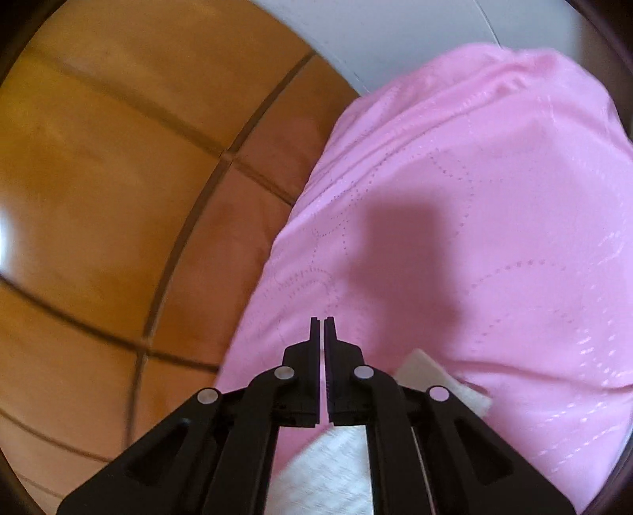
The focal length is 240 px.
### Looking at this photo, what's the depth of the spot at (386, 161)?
322 millimeters or so.

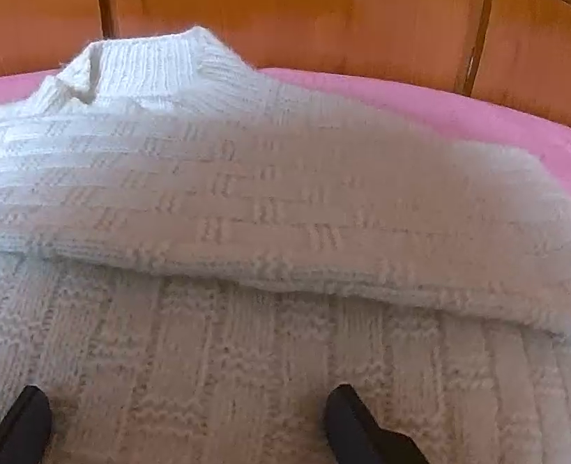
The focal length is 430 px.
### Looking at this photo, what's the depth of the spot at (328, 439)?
105 millimeters or so.

